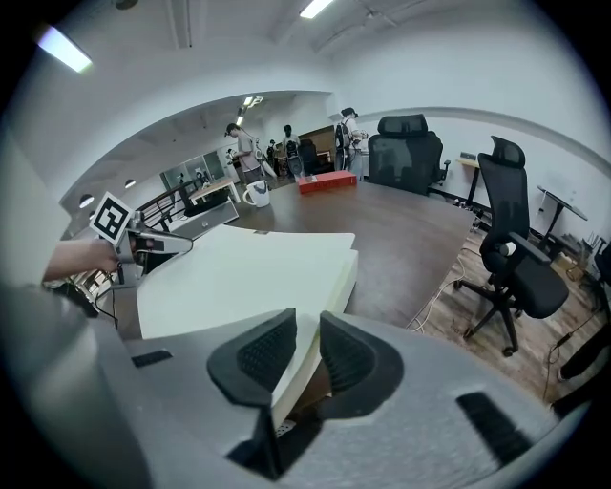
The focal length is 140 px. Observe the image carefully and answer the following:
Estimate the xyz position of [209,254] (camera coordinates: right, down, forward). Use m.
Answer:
(-0.154, 0.023, 0.202)

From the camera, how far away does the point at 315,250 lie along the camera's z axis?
0.169 meters

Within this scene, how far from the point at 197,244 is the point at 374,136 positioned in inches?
50.14

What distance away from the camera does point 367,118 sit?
2.387 m

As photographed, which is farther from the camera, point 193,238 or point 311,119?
point 311,119

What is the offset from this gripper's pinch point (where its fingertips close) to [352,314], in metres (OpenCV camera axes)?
(0.064, 0.040, 0.056)

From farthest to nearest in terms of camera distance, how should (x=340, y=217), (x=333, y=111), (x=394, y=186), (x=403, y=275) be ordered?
(x=333, y=111), (x=394, y=186), (x=340, y=217), (x=403, y=275)

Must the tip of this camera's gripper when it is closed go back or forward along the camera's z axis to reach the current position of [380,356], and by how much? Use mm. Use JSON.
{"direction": "back", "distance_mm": 56}

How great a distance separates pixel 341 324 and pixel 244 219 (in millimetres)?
494

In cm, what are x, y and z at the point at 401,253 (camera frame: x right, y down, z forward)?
(16.5, 2.4, 22.4)

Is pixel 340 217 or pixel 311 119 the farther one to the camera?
pixel 311 119

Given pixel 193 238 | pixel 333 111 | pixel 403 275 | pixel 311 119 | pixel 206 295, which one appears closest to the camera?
pixel 206 295

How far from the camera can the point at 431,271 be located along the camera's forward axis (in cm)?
18.0

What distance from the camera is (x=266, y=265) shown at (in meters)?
0.159

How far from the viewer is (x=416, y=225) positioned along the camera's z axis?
0.276 metres

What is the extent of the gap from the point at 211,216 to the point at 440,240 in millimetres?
650

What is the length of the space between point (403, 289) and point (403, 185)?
3.218 ft

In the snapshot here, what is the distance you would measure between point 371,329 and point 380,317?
10.9 cm

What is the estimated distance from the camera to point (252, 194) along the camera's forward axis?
51.6 cm

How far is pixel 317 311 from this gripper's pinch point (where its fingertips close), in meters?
0.024

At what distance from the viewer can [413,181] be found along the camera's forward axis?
79.2cm

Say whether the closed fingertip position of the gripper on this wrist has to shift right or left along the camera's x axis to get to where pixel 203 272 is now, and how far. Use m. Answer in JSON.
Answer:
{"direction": "left", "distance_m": 0.129}

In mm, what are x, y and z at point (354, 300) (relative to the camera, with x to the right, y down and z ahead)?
(64, 80, 178)

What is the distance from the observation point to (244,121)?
4437 mm

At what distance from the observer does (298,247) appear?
17.7cm

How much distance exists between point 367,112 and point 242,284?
12.102ft

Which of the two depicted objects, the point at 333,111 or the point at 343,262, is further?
the point at 333,111
